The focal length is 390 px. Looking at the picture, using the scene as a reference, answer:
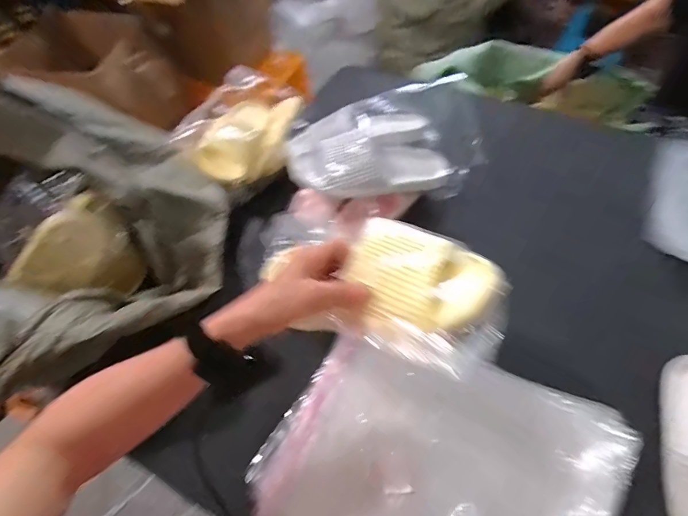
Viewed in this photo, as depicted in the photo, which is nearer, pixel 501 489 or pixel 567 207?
pixel 501 489

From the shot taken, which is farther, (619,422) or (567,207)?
(567,207)

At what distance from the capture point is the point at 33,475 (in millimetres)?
279

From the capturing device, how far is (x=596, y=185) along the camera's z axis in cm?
72.3

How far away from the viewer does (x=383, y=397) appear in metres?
0.536

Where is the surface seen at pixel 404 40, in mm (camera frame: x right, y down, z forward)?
(320, -1151, 2036)

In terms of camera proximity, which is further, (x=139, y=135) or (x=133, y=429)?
(x=139, y=135)

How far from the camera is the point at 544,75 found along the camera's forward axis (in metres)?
1.247

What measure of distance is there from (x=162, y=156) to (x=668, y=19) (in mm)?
1325

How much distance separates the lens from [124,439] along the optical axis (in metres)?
0.315

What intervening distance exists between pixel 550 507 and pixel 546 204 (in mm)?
493

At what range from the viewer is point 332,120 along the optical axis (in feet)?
2.304

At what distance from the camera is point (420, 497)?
1.629 feet

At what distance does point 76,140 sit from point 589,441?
0.754m

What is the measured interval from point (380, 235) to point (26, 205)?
43.5 cm

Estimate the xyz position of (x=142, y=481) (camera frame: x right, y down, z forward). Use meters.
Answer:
(-0.635, 0.704, 1.217)

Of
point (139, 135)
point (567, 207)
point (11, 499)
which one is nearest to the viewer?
point (11, 499)

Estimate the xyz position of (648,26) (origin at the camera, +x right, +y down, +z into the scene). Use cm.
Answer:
(83.8, -63.7, 106.1)

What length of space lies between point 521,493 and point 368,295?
0.353 metres

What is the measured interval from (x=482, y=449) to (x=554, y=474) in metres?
0.085

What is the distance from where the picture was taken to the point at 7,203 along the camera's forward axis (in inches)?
18.47

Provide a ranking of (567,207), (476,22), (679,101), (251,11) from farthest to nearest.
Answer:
(476,22) > (251,11) > (679,101) > (567,207)

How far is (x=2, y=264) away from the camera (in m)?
0.502
